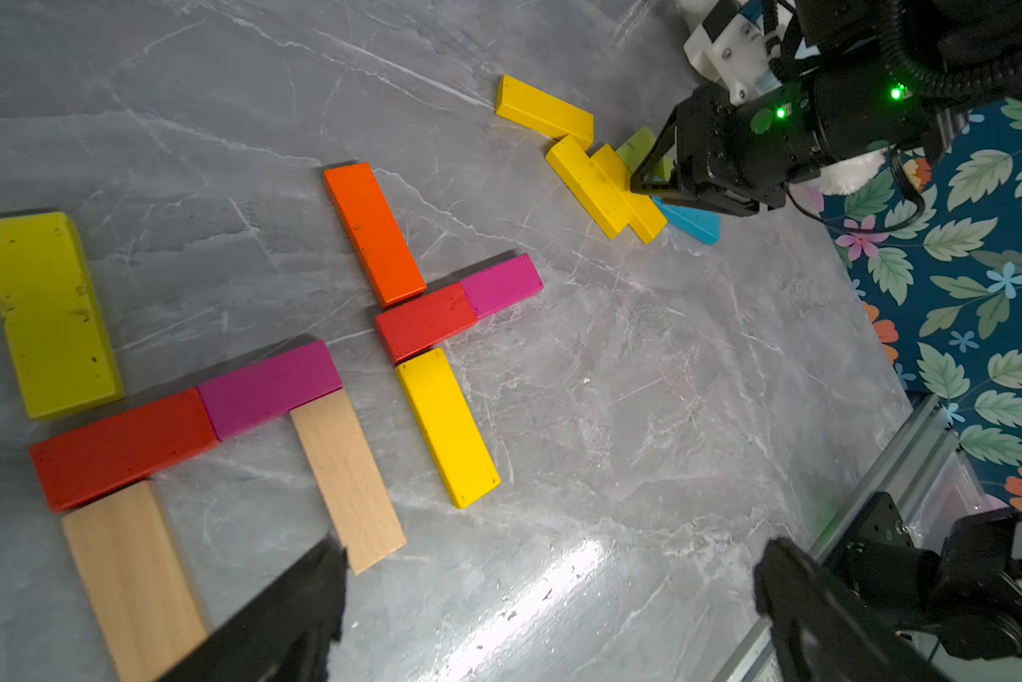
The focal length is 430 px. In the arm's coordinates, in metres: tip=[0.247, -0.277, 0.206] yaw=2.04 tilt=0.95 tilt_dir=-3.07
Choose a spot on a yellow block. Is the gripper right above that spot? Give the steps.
Yellow block: at (427, 380)
Going straight down, the gripper lands at: (408, 521)
Gap right in the picture: about 0.000 m
Gap up in the picture: about 0.076 m
Picture right, in the arm's axes = (cos(yaw), sin(yaw)) = (cos(2.04), sin(2.04)) = (-0.452, 0.892)
Picture up, in the arm's axes = (-sin(yaw), cos(yaw)) = (-0.892, -0.452)
Move = gap right * picture right + gap up * picture up = 0.000 * (-0.452, 0.892) + 0.076 * (-0.892, -0.452) = (-0.068, -0.034) m
New position = tip + move = (0.247, -0.277) + (-0.068, -0.034) = (0.179, -0.311) m
Length of the move = sqrt((-0.068)^2 + (-0.034)^2) = 0.076 m
Lined up (within 0.02 m)? 0.076 >= 0.02, so no
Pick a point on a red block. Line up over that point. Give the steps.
Red block: at (109, 454)
Going straight down, the gripper lands at: (408, 521)
Gap right in the picture: about -0.137 m
Gap up in the picture: about 0.030 m
Picture right, in the arm's axes = (cos(yaw), sin(yaw)) = (cos(2.04), sin(2.04)) = (-0.452, 0.892)
Picture up, in the arm's axes = (-sin(yaw), cos(yaw)) = (-0.892, -0.452)
Move = gap right * picture right + gap up * picture up = -0.137 * (-0.452, 0.892) + 0.030 * (-0.892, -0.452) = (0.035, -0.136) m
New position = tip + move = (0.247, -0.277) + (0.035, -0.136) = (0.282, -0.413) m
Length of the move = sqrt(0.035^2 + (-0.136)^2) = 0.140 m
Lined up already (within 0.02 m)? 0.140 >= 0.02, so no
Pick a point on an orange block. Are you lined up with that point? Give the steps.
Orange block: at (355, 194)
Going straight down, the gripper lands at: (408, 521)
Gap right in the picture: about -0.060 m
Gap up in the picture: about 0.185 m
Picture right, in the arm's axes = (cos(yaw), sin(yaw)) = (cos(2.04), sin(2.04)) = (-0.452, 0.892)
Picture up, in the arm's axes = (-sin(yaw), cos(yaw)) = (-0.892, -0.452)
Move = gap right * picture right + gap up * picture up = -0.060 * (-0.452, 0.892) + 0.185 * (-0.892, -0.452) = (-0.138, -0.137) m
New position = tip + move = (0.247, -0.277) + (-0.138, -0.137) = (0.109, -0.414) m
Length of the move = sqrt((-0.138)^2 + (-0.137)^2) = 0.194 m
Lined up (within 0.02 m)? 0.194 >= 0.02, so no
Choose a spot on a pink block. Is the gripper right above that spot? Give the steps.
Pink block: at (258, 392)
Going straight down, the gripper lands at: (408, 521)
Gap right in the picture: about -0.086 m
Gap up in the picture: about 0.062 m
Picture right, in the arm's axes = (cos(yaw), sin(yaw)) = (cos(2.04), sin(2.04)) = (-0.452, 0.892)
Picture up, in the arm's axes = (-sin(yaw), cos(yaw)) = (-0.892, -0.452)
Move = gap right * picture right + gap up * picture up = -0.086 * (-0.452, 0.892) + 0.062 * (-0.892, -0.452) = (-0.016, -0.105) m
New position = tip + move = (0.247, -0.277) + (-0.016, -0.105) = (0.231, -0.382) m
Length of the move = sqrt((-0.016)^2 + (-0.105)^2) = 0.106 m
Lined up (within 0.02 m)? 0.106 >= 0.02, so no
